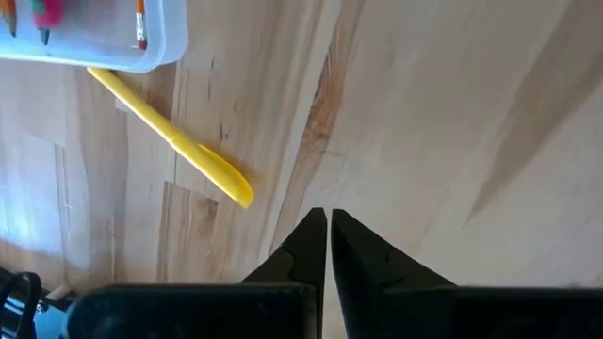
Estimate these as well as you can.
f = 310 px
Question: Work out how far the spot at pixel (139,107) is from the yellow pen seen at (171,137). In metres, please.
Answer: 0.028 metres

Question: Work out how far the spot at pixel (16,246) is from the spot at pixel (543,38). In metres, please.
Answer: 0.441 metres

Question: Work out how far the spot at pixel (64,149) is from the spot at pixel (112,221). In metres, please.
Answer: 0.067 metres

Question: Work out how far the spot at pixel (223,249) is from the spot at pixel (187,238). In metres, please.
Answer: 0.030 metres

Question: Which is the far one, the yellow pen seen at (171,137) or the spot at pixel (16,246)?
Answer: the spot at pixel (16,246)

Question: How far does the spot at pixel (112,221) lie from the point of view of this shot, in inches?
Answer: 9.8 inches

